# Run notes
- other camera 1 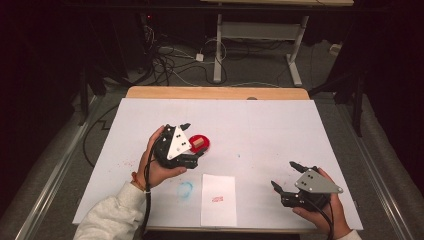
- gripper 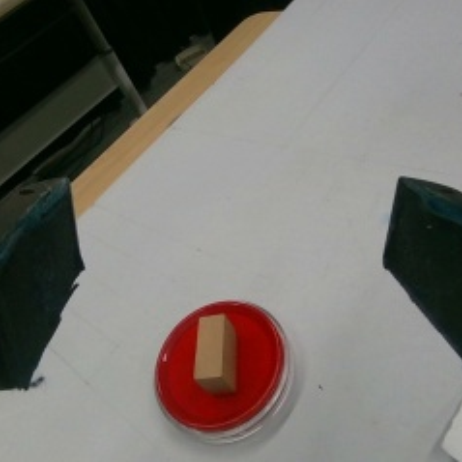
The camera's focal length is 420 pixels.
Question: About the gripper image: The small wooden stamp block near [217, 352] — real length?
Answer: 3.9 centimeters

